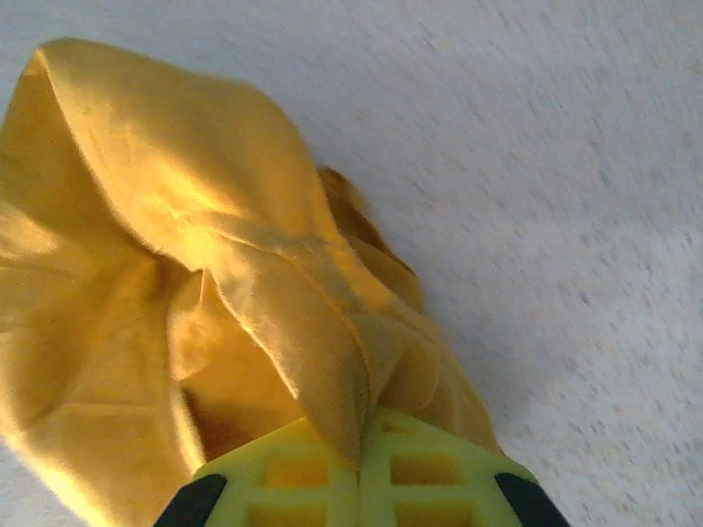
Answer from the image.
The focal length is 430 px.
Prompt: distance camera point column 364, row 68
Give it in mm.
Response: Approximately 284 millimeters.

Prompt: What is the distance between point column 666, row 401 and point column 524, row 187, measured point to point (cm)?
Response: Approximately 13.1 centimeters.

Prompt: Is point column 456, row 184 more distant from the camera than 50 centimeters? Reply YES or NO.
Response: NO.

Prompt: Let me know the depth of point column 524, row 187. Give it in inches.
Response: Approximately 9.6 inches.

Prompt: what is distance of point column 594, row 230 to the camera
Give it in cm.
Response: Approximately 23.1 centimeters.

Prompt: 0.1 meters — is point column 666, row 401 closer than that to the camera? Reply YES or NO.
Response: NO.

